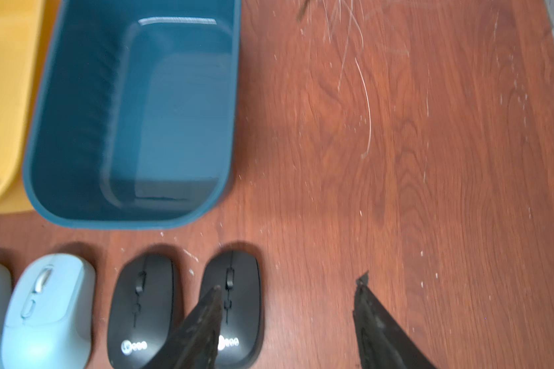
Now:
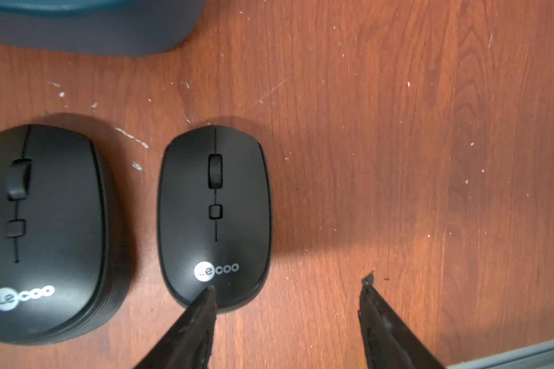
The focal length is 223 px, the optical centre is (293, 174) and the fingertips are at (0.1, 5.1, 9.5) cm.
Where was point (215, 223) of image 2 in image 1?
[226, 311]
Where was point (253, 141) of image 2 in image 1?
[253, 259]
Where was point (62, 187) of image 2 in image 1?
[157, 287]
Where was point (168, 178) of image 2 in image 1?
[205, 282]
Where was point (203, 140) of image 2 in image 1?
[225, 260]
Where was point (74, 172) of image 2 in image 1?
[163, 277]
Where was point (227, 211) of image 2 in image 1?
[234, 304]
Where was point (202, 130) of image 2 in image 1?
[226, 253]
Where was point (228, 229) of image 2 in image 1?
[234, 315]
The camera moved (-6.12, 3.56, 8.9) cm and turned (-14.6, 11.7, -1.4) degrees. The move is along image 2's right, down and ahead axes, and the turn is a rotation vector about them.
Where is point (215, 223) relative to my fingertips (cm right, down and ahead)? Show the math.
In image 1: (226, 311)
Lens distortion: small
With the camera's turn undone = (226, 311) rotated by (14.6, -11.7, 1.4) degrees = (181, 247)
Shift in x = 181 - 215 = -34 px
Pixels from centre = 181 - 293 = -112 px
Depth = (focal length * move right - pixels from centre * move ahead) / shift = (223 * (-6.12) - (-112) * 8.9) / (-34) = (-1364.76 - (-996.8)) / (-34) = -367.96 / (-34) = 10.8 cm
Right of the camera: about -3.8 cm
Down from the camera: about 2.2 cm
From the fingertips = (right, down, depth) - fingertips = (-3.8, 2.2, 10.8) - (0.1, 5.1, 9.5) = (-3.9, -2.9, 1.3) cm
Between the fingers? no
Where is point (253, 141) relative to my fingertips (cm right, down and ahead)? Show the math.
In image 1: (253, 259)
Lens distortion: small, but non-square pixels can throw off triangulation
Depth by eye: about 12.0 cm
Right of the camera: about -2.2 cm
Down from the camera: about -1.6 cm
From the fingertips = (right, down, depth) - fingertips = (-2.2, -1.6, 12.0) - (0.1, 5.1, 9.5) = (-2.3, -6.7, 2.5) cm
Between the fingers? no
